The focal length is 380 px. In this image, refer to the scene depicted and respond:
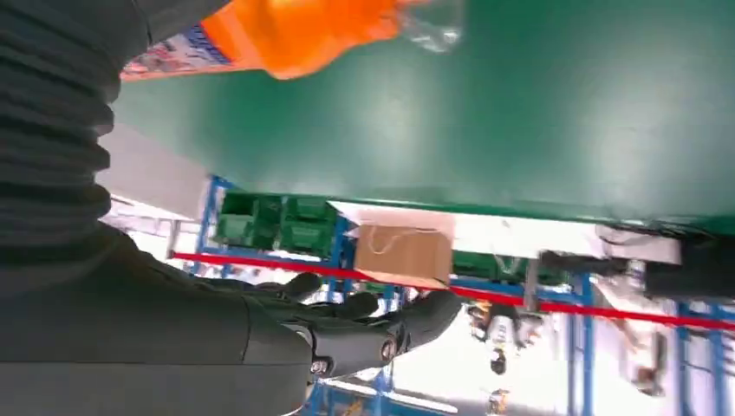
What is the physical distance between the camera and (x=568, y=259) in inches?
32.29

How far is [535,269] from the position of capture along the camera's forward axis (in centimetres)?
190.6

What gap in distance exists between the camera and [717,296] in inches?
22.78

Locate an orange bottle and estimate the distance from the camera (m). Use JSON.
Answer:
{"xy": [295, 29], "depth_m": 0.160}

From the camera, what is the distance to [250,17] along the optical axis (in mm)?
153

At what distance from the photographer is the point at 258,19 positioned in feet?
0.507

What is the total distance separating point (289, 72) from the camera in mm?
182

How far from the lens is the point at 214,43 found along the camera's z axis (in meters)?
0.177

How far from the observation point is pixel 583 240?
0.688 m
